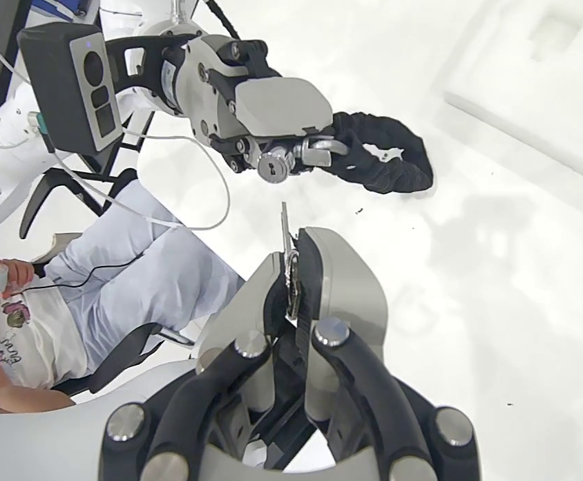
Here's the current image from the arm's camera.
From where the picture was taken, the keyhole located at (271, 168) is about 17.9 cm away.
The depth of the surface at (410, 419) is 6.5 cm.
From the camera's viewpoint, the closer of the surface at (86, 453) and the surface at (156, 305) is the surface at (86, 453).
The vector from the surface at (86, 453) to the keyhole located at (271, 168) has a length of 37.1 cm.
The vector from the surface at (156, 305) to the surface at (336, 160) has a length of 70.6 cm.
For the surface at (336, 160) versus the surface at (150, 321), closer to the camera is the surface at (336, 160).
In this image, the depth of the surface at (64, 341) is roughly 78.7 cm.
